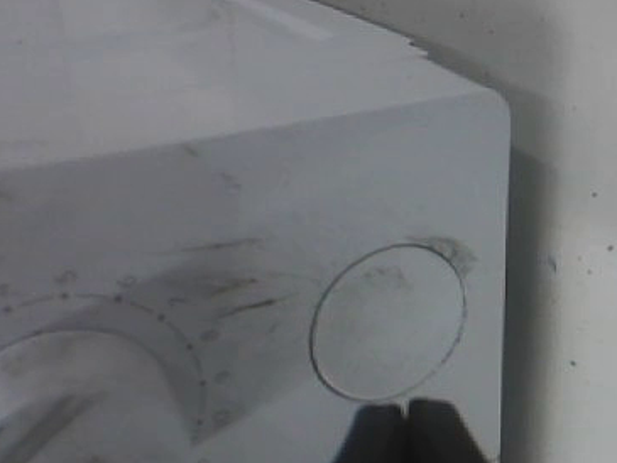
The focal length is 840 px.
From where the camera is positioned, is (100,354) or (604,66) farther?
(604,66)

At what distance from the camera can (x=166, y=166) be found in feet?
0.47

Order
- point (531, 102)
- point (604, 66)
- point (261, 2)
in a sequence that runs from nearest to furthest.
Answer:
point (604, 66)
point (531, 102)
point (261, 2)

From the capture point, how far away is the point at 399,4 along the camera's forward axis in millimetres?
237

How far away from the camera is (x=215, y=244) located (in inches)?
5.89

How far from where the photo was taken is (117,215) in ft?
0.47

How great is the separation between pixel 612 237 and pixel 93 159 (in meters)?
0.10

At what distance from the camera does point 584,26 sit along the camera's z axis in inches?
6.45

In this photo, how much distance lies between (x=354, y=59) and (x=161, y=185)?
63 millimetres

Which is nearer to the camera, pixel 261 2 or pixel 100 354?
pixel 100 354

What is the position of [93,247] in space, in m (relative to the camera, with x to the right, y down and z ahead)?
(-0.034, 0.003, 0.142)

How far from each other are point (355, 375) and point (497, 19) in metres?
0.09

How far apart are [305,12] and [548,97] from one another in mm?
89

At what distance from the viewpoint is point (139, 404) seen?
0.14 m

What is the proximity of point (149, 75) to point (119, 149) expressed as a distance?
1.80 inches

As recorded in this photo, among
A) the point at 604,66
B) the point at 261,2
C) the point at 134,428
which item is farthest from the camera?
the point at 261,2

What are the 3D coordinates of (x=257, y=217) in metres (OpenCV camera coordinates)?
(-0.009, -0.003, 0.151)

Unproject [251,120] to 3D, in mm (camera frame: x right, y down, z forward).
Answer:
(-10, -19, 150)

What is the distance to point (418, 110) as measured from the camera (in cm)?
15.7

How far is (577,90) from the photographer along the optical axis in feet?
0.56

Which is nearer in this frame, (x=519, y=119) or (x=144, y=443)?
(x=144, y=443)

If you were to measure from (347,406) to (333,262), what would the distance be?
3.3cm

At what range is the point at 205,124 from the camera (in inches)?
5.86
